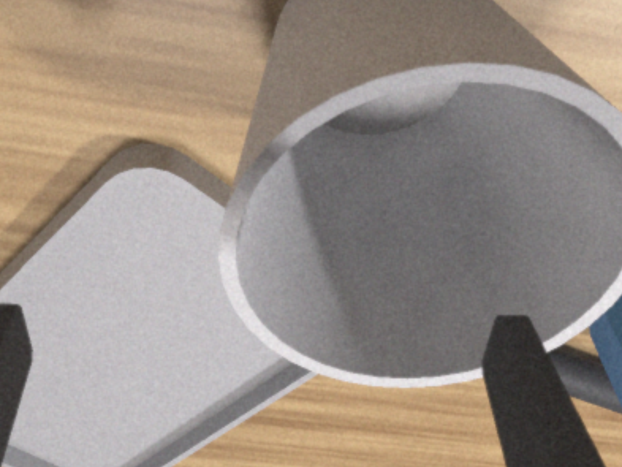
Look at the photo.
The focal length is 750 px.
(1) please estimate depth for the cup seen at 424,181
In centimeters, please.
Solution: 19.0 cm.
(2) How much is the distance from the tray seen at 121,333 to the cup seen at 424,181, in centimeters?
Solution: 12.2 cm.
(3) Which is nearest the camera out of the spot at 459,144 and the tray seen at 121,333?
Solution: The spot at 459,144.
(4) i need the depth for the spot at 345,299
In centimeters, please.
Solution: 16.6 cm.
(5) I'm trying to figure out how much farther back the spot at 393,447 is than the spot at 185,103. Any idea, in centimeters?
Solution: 11.2 cm.
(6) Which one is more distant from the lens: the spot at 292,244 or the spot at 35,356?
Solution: The spot at 35,356.
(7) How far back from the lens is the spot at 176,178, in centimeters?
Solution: 20.0 cm.
